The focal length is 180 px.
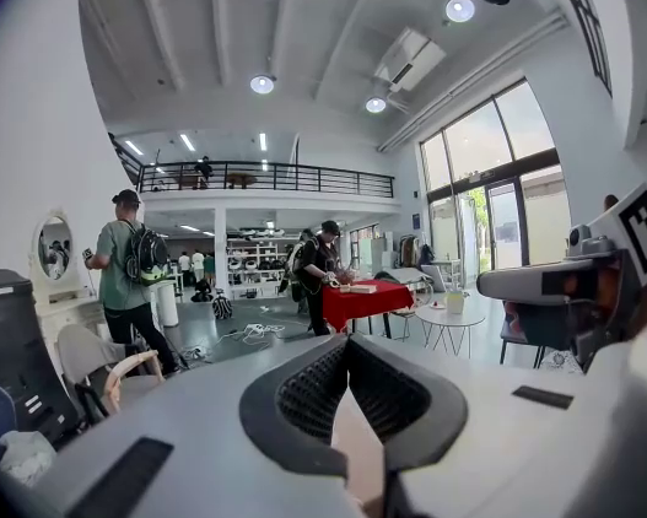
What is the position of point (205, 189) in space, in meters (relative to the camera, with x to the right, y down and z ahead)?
(-2.940, -1.634, 4.014)

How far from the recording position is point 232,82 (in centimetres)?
363.5

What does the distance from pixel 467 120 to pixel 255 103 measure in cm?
577.0

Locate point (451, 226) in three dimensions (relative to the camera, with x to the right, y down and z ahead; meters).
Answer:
(3.092, -0.750, 3.803)

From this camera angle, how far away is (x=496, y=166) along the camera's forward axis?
2457 millimetres

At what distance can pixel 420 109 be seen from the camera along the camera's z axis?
3434 millimetres

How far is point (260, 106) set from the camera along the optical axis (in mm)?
4332

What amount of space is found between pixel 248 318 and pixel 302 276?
174.0 cm

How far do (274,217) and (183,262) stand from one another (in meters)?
4.331

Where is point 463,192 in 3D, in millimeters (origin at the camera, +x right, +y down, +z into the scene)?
(3195, -1500, 3343)

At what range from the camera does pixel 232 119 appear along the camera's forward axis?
173.39 inches

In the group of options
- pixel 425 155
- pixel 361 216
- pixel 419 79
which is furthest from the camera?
pixel 361 216

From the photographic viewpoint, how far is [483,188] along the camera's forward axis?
290.7 cm

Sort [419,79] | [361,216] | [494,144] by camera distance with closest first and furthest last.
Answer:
[494,144] → [419,79] → [361,216]

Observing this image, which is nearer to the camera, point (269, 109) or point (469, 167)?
point (469, 167)

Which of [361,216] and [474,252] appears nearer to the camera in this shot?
[474,252]

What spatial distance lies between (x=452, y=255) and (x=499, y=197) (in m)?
1.724

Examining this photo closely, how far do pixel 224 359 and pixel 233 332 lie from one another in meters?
0.773

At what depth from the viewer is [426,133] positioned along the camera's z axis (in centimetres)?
389.7

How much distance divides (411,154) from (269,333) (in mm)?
5649

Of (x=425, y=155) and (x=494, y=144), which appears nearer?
(x=494, y=144)

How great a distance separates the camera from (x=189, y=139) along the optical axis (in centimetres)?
509.7

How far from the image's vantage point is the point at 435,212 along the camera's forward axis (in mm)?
4258
